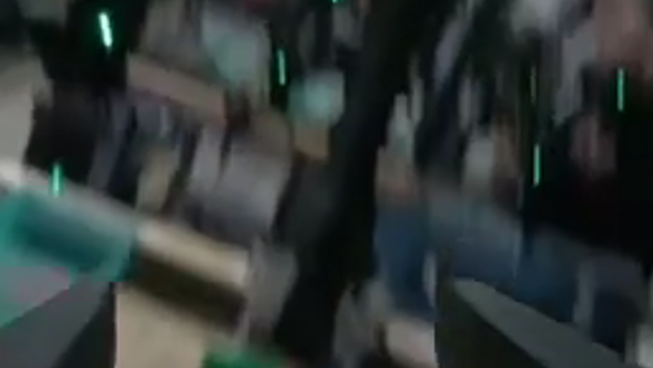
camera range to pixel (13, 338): 80mm
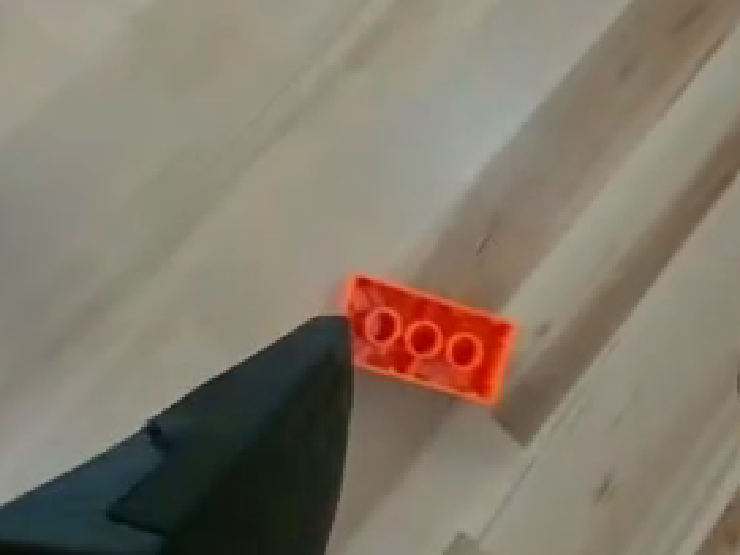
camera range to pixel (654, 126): 368mm
